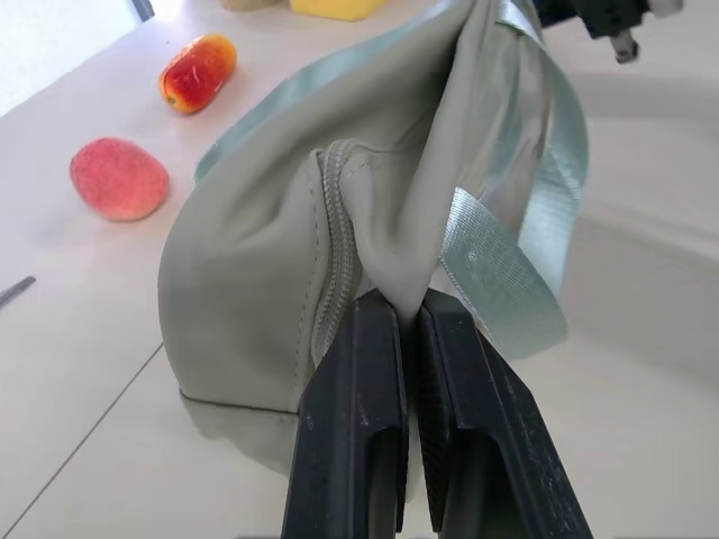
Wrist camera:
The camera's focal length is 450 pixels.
Let me know the depth of the zipper at x=335, y=241. (in cm) No need to be exact. Just the number. Answer: 10
How much further from the lens than the spot at x=481, y=338 is the spot at x=53, y=500 (cm)? No need to be exact. Just the number. Answer: 15
How far does the camera sit from the spot at x=265, y=233 (cm)? No need to be exact. Just the number. Answer: 11
What's the camera depth reading for the spot at x=438, y=382 (cm)? No need to be exact. Just the number. Answer: 7
distance from camera to the spot at x=292, y=328 (cm)? No need to be exact. Just the number. Answer: 11
